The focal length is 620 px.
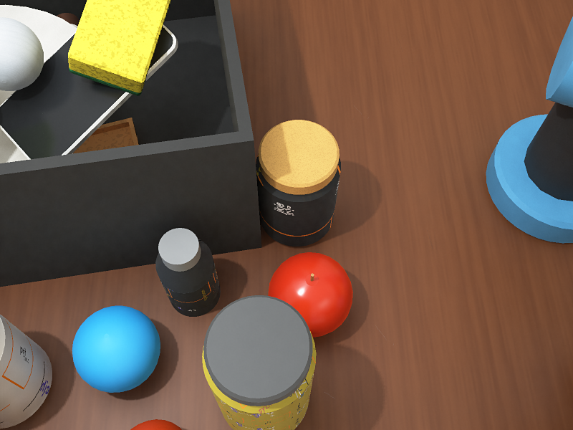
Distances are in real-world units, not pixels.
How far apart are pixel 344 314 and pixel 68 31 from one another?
1.234 ft

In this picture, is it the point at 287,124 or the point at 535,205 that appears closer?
the point at 287,124

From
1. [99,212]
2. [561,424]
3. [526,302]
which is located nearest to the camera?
[99,212]

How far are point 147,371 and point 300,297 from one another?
0.130 meters

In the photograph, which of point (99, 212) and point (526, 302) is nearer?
point (99, 212)

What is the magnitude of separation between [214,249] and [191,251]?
94 mm

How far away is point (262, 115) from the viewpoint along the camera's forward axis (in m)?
0.636

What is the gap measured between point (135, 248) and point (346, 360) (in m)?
0.201

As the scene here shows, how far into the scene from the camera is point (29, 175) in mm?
409

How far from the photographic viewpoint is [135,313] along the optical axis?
1.579ft

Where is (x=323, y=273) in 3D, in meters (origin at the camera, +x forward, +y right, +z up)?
(0.487, 0.029, -0.046)

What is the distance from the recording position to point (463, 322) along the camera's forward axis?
1.751ft

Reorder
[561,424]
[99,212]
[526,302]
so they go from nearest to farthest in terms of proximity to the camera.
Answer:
[99,212] → [561,424] → [526,302]

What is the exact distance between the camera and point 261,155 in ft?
1.589

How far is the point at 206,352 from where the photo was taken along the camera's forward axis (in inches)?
14.78

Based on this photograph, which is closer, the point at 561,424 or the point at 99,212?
the point at 99,212

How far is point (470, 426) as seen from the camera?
1.620ft

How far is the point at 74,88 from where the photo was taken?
0.511m

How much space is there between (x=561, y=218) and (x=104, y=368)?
0.398 m

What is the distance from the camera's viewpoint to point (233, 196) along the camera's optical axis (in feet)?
1.562

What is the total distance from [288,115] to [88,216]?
0.815ft

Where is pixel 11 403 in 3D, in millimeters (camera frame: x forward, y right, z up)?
(453, -200, -138)

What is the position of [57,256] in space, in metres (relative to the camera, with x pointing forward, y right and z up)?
(0.515, -0.190, -0.034)
